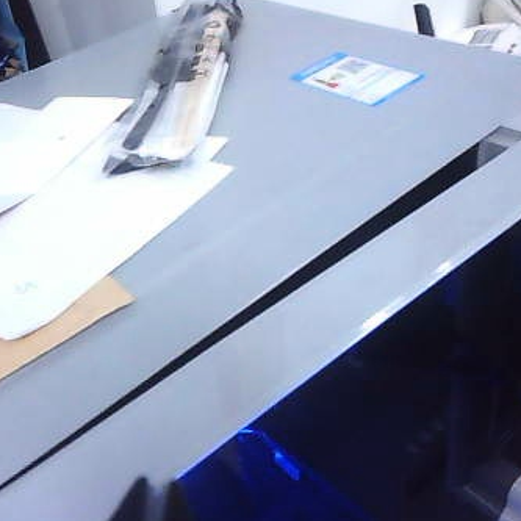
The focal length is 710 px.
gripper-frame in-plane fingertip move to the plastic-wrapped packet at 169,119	left by 2 cm, down by 6 cm
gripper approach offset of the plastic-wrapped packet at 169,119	28 cm
